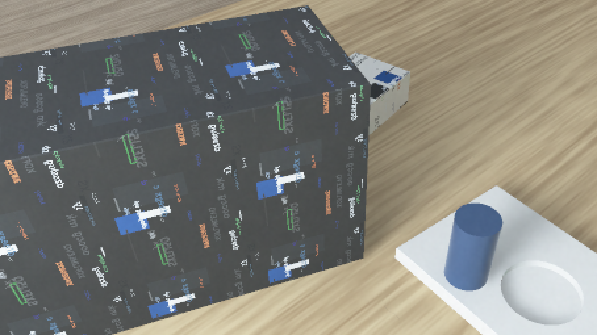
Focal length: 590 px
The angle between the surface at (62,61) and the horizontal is 0 deg.
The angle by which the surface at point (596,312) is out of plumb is 90 deg.
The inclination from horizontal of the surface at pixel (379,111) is 90 deg.
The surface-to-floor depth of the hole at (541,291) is 0.005 m.
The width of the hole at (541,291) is 0.053 m.
